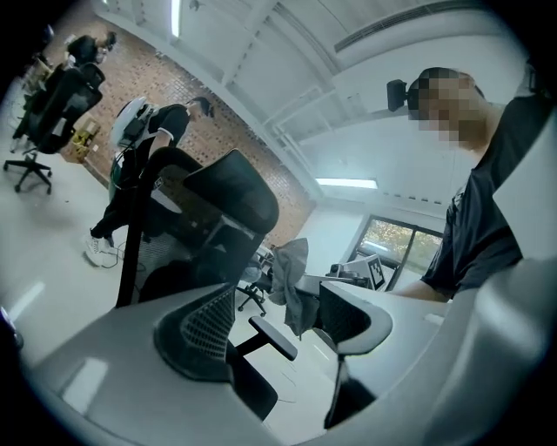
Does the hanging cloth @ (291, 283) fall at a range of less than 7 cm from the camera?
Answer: Nope.
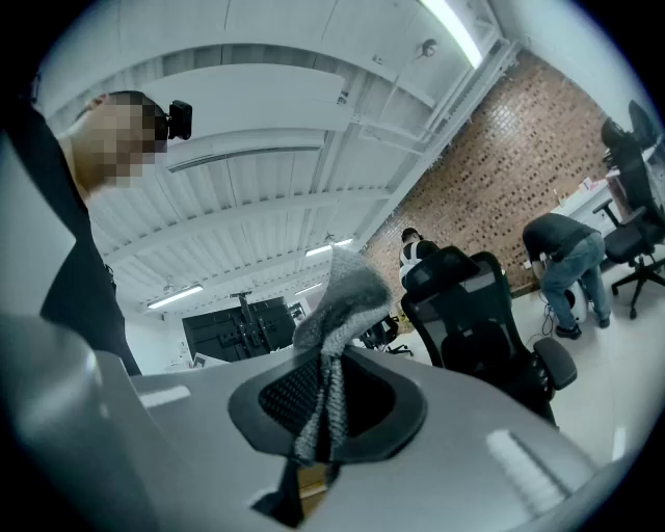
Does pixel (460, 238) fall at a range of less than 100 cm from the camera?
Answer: Nope.
